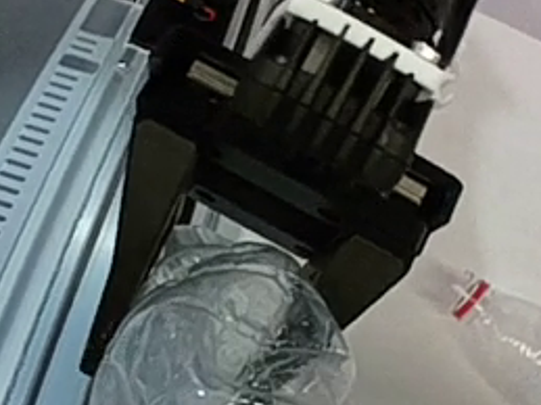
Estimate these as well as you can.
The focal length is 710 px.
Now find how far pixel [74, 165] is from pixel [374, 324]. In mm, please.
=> I'd say 225 millimetres.
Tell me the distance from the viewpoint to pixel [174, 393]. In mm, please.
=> Roughly 127 millimetres from the viewpoint.
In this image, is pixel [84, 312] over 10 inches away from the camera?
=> yep
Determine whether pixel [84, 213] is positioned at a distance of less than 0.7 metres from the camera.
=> yep
